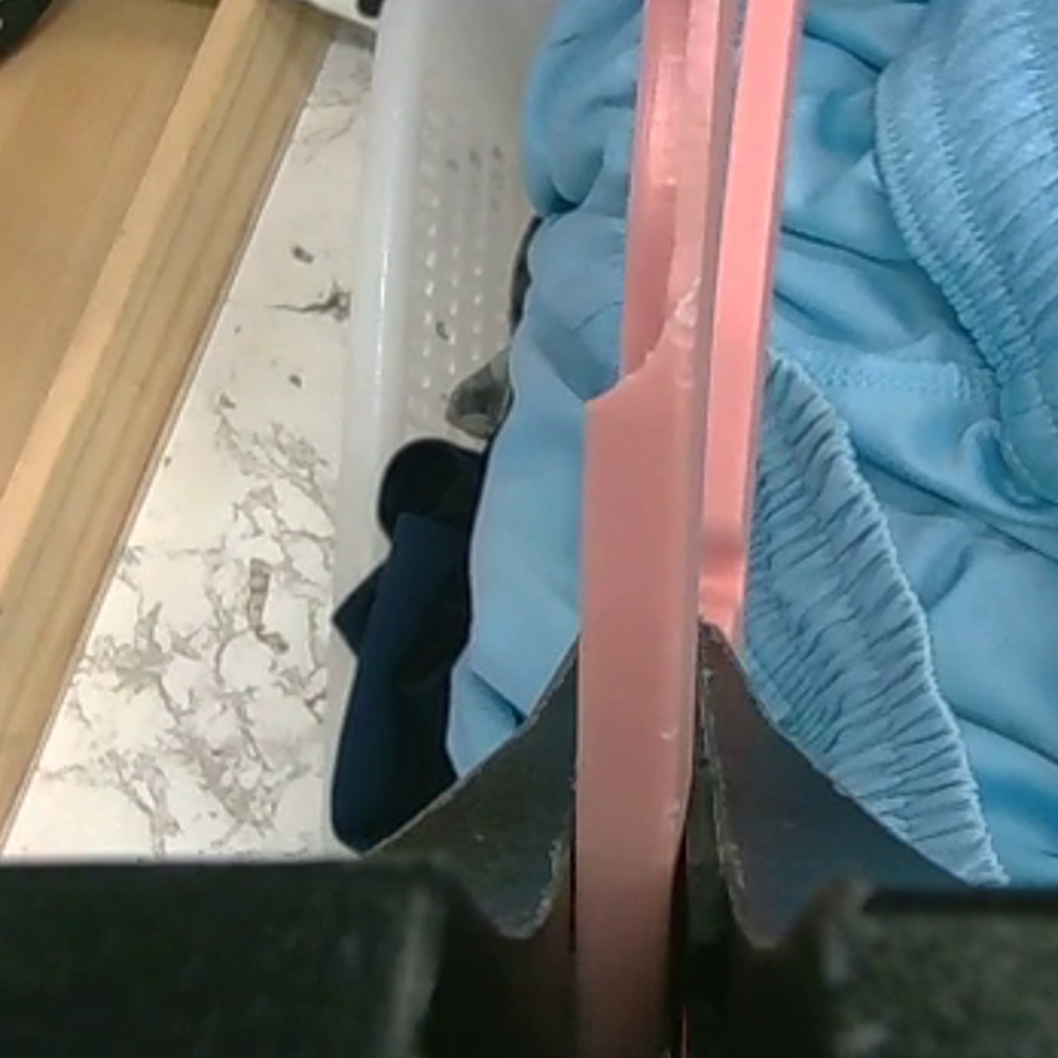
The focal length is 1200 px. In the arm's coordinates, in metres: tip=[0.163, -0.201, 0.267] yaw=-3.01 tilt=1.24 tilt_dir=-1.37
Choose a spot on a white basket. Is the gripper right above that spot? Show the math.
White basket: pixel (471, 7)
Going straight down, the gripper lands at: (824, 832)
Gap right in the image ≈ -0.095 m
Gap up in the image ≈ 0.262 m
Image right, in the arm's axes = (cos(yaw), sin(yaw)) = (cos(-3.01), sin(-3.01)) = (-0.991, -0.131)
Image up, in the arm's axes = (-sin(yaw), cos(yaw)) = (0.131, -0.991)
Move = gap right · image right + gap up · image up = -0.095 · (-0.991, -0.131) + 0.262 · (0.131, -0.991) = (0.128, -0.247) m
Target = tip + move = (0.163, -0.201) + (0.128, -0.247) = (0.291, -0.448) m
Length of the move = √(0.128² + (-0.247)²) = 0.278 m
Lined up (within 0.02 m)? 0.278 ≥ 0.02, so no
